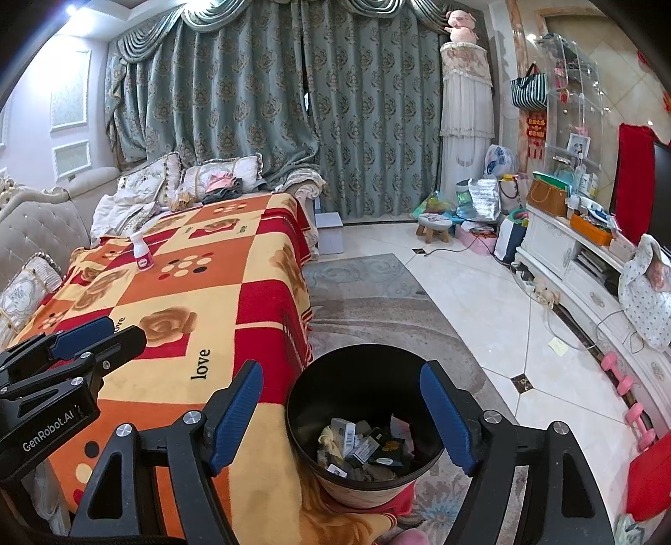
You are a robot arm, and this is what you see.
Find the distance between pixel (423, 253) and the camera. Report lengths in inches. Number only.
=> 64.9
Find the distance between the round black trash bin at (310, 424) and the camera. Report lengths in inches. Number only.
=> 14.1
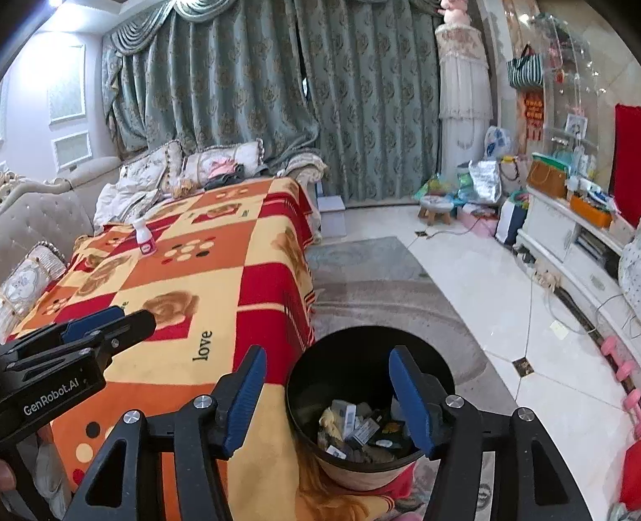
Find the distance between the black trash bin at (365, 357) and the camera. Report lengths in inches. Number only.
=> 14.3
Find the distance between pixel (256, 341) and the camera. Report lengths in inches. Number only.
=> 12.6
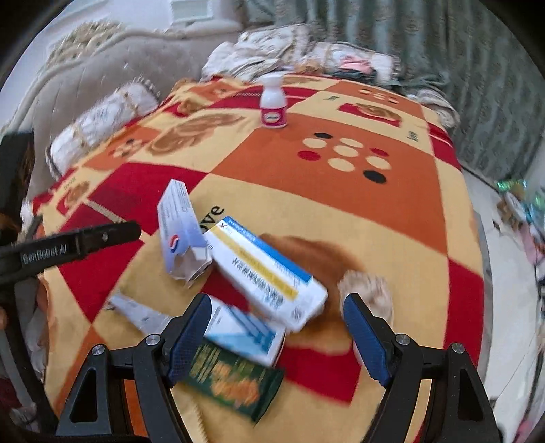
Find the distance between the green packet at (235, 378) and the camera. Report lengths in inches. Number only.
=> 5.1
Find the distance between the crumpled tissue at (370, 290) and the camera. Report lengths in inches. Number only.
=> 5.4
